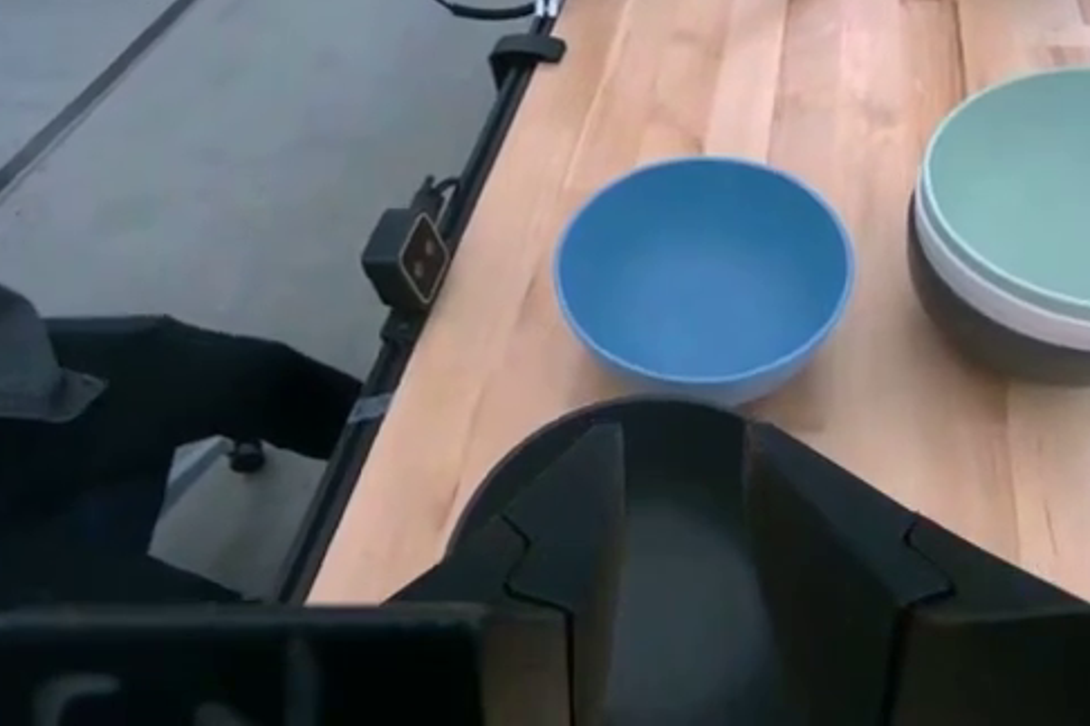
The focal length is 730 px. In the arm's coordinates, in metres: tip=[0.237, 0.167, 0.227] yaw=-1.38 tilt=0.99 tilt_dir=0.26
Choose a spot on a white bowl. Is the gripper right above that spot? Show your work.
White bowl: pixel (1035, 317)
Spot straight below the gripper: (705, 695)
Offset right in the picture ≈ 0.150 m
Offset up in the picture ≈ 0.139 m
Picture right, in the arm's axes = (cos(yaw), sin(yaw)) = (cos(-1.38), sin(-1.38)) = (0.190, -0.982)
Picture up, in the arm's axes = (-sin(yaw), cos(yaw)) = (0.982, 0.190)
Move = offset right × picture right + offset up × picture up = 0.150 × (0.190, -0.982) + 0.139 × (0.982, 0.190) = (0.165, -0.121) m
Target = tip + move = (0.237, 0.167) + (0.165, -0.121) = (0.402, 0.046) m
Distance to move = √(0.165² + (-0.121)²) = 0.205 m
Lined up (within 0.02 m)? 0.205 ≥ 0.02, so no
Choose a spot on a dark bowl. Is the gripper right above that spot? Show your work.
Dark bowl: pixel (987, 339)
Spot straight below the gripper: (705, 695)
Offset right in the picture ≈ 0.143 m
Offset up in the picture ≈ 0.150 m
Picture right, in the arm's axes = (cos(yaw), sin(yaw)) = (cos(-1.38), sin(-1.38)) = (0.190, -0.982)
Picture up, in the arm's axes = (-sin(yaw), cos(yaw)) = (0.982, 0.190)
Move = offset right × picture right + offset up × picture up = 0.143 × (0.190, -0.982) + 0.150 × (0.982, 0.190) = (0.174, -0.112) m
Target = tip + move = (0.237, 0.167) + (0.174, -0.112) = (0.411, 0.055) m
Distance to move = √(0.174² + (-0.112)²) = 0.207 m
Lined up (within 0.02 m)? 0.207 ≥ 0.02, so no
